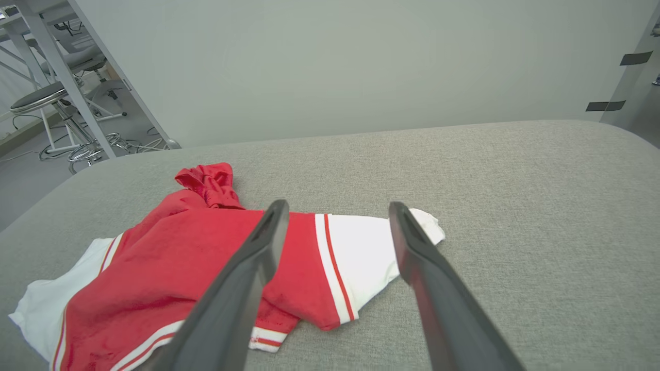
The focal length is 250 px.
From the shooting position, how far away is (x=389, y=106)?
0.595m

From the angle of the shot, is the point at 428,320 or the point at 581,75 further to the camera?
the point at 581,75

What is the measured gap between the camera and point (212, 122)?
759 mm

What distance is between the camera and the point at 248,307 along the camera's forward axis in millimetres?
67

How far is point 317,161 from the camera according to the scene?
378mm

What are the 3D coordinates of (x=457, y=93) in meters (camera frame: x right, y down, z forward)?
(0.275, -0.198, 0.537)

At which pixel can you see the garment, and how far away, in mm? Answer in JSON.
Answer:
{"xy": [196, 257], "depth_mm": 212}

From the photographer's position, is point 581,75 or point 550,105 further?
point 550,105

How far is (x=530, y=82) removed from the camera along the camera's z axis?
1.601ft

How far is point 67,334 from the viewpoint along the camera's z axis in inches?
8.82

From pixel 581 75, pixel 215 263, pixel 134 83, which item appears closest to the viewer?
pixel 215 263

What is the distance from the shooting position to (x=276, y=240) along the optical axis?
0.087 metres

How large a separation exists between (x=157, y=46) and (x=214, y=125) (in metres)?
0.239

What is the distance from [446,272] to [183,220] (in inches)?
9.00

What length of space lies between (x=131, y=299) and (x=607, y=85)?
80.6 cm

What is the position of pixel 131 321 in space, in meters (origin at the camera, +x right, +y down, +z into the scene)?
(-0.177, 0.122, 0.218)

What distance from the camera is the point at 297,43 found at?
1.763ft

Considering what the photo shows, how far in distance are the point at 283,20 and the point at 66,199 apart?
54.4 centimetres
